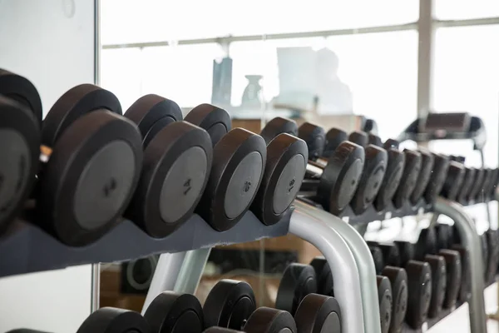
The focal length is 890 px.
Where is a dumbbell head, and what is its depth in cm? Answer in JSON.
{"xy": [233, 178], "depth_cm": 132.8}
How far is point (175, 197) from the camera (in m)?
1.213
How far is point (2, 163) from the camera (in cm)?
99.4
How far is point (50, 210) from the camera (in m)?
1.054
